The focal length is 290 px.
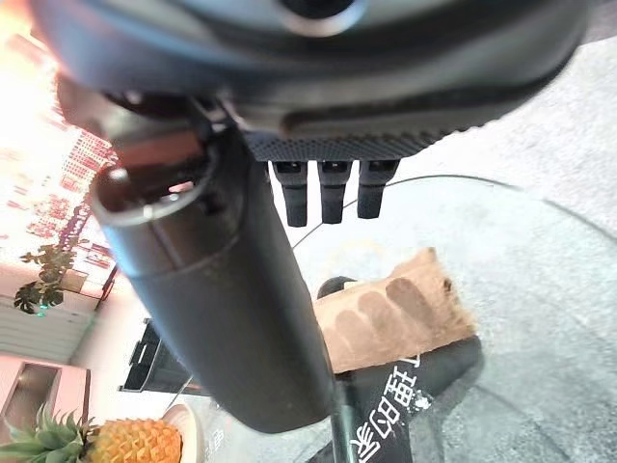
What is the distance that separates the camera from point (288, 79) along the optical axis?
4.7cm

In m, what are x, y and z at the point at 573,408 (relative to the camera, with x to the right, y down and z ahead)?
(0.387, 0.243, 0.419)

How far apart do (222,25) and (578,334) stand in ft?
2.018

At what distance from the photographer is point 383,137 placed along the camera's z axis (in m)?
0.062

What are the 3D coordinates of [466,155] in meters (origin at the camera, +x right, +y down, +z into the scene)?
(0.408, -0.216, 0.751)

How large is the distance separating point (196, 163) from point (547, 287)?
628 mm

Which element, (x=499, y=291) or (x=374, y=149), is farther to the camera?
(x=499, y=291)

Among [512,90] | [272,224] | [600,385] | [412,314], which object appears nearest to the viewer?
[512,90]

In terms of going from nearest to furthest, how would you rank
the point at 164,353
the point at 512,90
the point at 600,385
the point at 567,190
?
the point at 512,90, the point at 600,385, the point at 567,190, the point at 164,353

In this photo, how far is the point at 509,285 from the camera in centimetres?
54.8

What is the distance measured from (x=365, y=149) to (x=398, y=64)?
0.024 metres

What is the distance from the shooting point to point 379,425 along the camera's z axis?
0.864 ft

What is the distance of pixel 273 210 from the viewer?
75 mm

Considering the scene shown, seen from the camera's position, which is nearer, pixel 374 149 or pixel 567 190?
pixel 374 149

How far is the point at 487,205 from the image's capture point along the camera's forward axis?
0.648 metres

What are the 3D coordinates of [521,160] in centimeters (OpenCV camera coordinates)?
(46.5, -17.3, 63.6)

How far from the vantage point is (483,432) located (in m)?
0.486

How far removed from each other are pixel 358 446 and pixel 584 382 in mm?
390

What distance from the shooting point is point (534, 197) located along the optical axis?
582 mm

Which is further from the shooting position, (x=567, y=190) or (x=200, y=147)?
(x=567, y=190)

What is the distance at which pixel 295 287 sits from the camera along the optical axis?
0.082 metres

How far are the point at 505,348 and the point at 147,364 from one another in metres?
0.967
